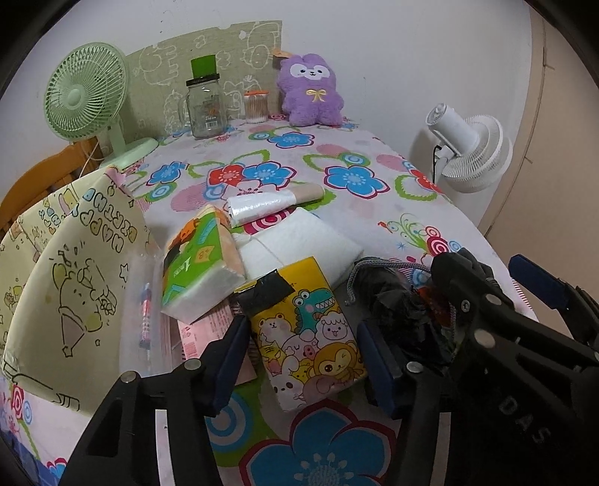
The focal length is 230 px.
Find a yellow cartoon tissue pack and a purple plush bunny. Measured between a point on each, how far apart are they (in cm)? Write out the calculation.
Yellow cartoon tissue pack: at (300, 328), depth ~ 11.1 cm
Purple plush bunny: at (306, 81), depth ~ 38.0 cm
Gap across the image ~ 41.6 cm
Depth gap = 38.0 - 11.1 = 26.9 cm
Total distance = sqrt(gap across the image**2 + depth gap**2) = sqrt(41.6**2 + 26.9**2) = 49.5 cm
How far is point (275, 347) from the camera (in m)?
0.109
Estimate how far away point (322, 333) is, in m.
0.109
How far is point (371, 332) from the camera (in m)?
0.097
